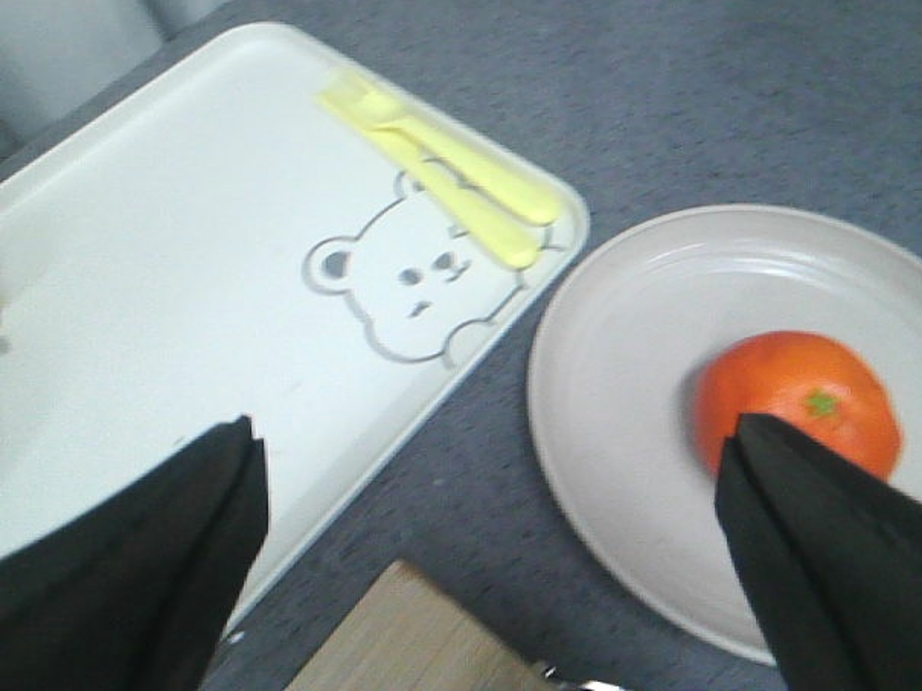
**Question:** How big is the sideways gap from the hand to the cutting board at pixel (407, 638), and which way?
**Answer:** 2.6 cm left, approximately.

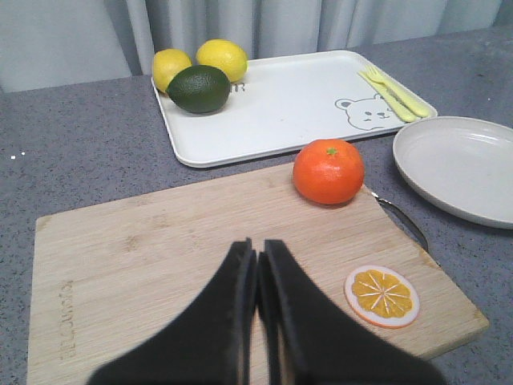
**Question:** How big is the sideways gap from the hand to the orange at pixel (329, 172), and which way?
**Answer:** 7.2 cm right, approximately.

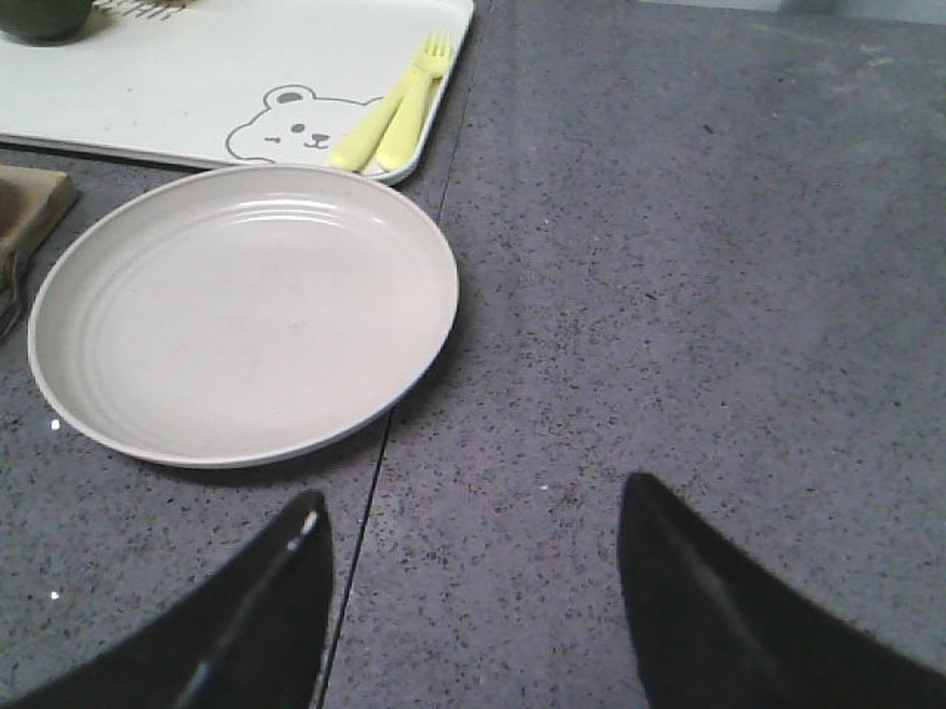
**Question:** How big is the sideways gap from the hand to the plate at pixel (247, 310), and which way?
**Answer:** 11.6 cm left, approximately.

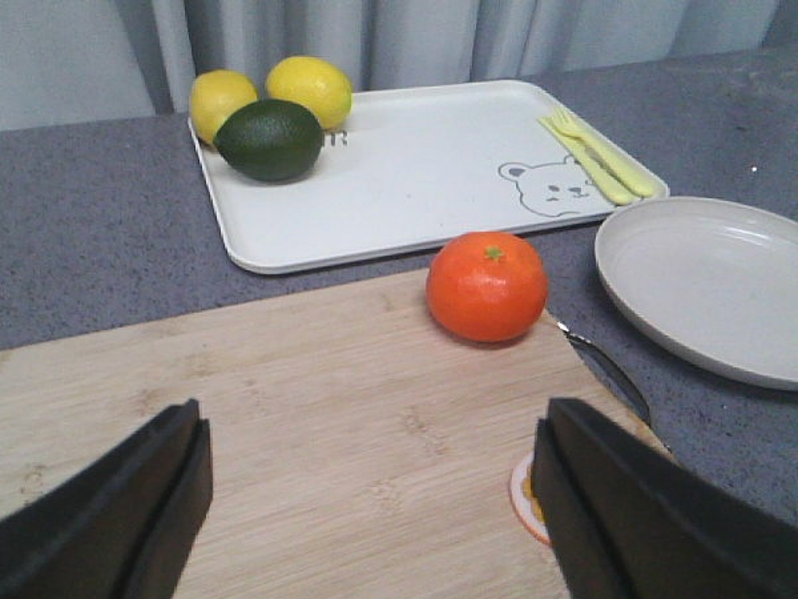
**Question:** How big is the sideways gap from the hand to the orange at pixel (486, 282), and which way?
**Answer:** 6.7 cm right, approximately.

